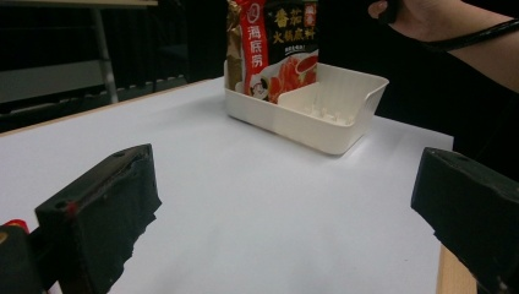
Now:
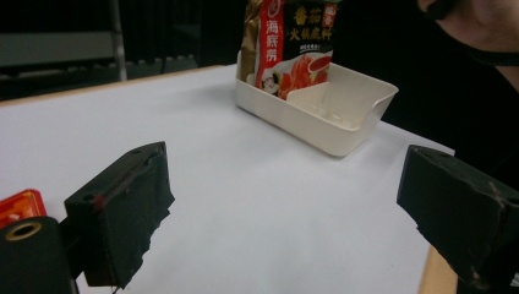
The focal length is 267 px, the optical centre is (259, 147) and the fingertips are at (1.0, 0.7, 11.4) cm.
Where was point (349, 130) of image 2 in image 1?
[344, 126]
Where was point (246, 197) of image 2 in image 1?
[245, 204]
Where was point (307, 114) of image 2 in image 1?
[300, 115]
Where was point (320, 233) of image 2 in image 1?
[326, 235]
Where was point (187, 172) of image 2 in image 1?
[181, 184]
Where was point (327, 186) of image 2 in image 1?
[328, 186]
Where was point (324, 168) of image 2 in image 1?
[324, 168]
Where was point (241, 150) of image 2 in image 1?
[236, 158]
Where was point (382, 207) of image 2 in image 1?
[387, 203]
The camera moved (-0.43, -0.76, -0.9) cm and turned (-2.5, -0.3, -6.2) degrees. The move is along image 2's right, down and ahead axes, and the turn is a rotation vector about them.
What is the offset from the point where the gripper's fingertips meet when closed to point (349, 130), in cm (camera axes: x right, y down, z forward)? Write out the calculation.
Same point in image 1: (344, 126)
Lens distortion: small
Without the rotation = (344, 126) rotated by (2.5, 0.3, 6.2) degrees = (348, 124)
Disparity in y = 124 - 130 = -6 px, too small to triangulate
Depth: about 34.4 cm
Right of the camera = (x - centre x) * depth / focal length = (349 - 259) * 34.4 / 267 = 11.6 cm
Down from the camera = (y - centre y) * depth / focal length = (130 - 147) * 34.4 / 267 = -2.2 cm
Offset = (right, down, depth) - fingertips = (11.6, -2.2, 34.4) - (1.0, 0.7, 11.4) = (10.6, -2.9, 23.0) cm
Between the fingers? no
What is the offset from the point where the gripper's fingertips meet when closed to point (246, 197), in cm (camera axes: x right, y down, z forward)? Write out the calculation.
Same point in image 1: (245, 204)
Lens distortion: small
Without the rotation = (245, 204) rotated by (2.5, 0.3, 6.2) degrees = (241, 190)
Disparity in y = 190 - 197 = -7 px, too small to triangulate
Depth: about 28.5 cm
Right of the camera = (x - centre x) * depth / focal length = (246 - 259) * 28.5 / 267 = -1.4 cm
Down from the camera = (y - centre y) * depth / focal length = (197 - 147) * 28.5 / 267 = 5.3 cm
Offset = (right, down, depth) - fingertips = (-1.4, 5.3, 28.5) - (1.0, 0.7, 11.4) = (-2.4, 4.6, 17.1) cm
Between the fingers? no
